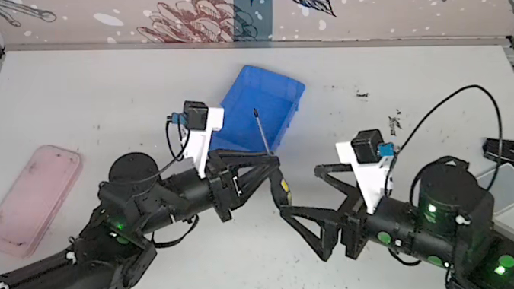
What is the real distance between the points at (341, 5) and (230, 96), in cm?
34.1
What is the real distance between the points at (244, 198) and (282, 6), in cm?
59.6
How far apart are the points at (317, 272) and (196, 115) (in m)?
0.395
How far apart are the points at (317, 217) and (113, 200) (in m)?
0.233
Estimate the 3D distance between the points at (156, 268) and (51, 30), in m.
0.611
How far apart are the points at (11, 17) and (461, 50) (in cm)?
99.1
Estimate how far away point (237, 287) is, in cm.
88.9
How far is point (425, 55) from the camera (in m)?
1.251
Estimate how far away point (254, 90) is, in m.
1.138
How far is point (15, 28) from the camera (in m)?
1.238
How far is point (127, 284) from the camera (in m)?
0.648
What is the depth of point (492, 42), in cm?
126.3
